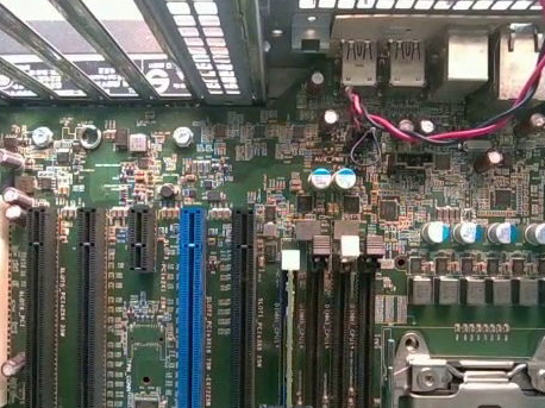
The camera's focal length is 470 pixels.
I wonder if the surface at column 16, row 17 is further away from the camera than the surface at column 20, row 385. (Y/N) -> N
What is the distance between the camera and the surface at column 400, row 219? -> About 0.190 meters
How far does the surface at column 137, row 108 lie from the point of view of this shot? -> About 0.196 meters
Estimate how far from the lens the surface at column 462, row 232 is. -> About 0.182 meters
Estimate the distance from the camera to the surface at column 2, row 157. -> About 0.183 meters
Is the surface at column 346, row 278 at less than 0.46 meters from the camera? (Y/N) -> Y
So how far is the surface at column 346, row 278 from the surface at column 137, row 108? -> About 0.110 meters
